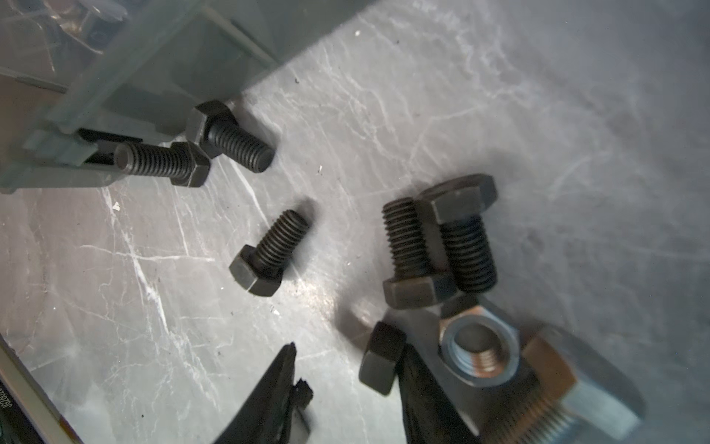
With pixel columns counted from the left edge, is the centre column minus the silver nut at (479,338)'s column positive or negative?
Negative.
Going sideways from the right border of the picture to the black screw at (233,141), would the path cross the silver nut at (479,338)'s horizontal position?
Yes.
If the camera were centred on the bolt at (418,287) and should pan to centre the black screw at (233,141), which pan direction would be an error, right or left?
Right.
